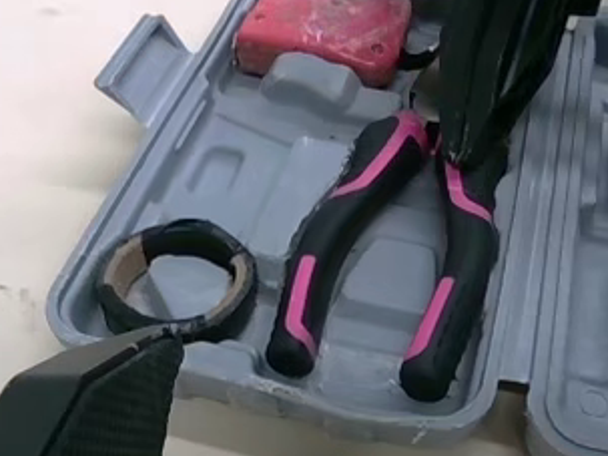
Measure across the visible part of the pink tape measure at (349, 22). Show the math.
Actual size ≈ 5.9 cm
Edge pixels: (247, 12), (408, 29)
Apparent size = √((408 - 247)² + (29 - 12)²) = 162 px
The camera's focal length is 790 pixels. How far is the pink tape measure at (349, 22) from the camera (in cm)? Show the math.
Distance from the camera = focal length · actual size / apparent size = 790 · 5.9 / 162 = 28.8 cm
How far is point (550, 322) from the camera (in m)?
0.209
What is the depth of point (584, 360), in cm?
20.5
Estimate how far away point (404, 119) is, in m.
0.253
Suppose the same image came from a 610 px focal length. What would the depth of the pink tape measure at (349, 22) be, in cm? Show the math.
Distance from the camera = focal length · actual size / apparent size = 610 · 5.9 / 162 = 22.2 cm
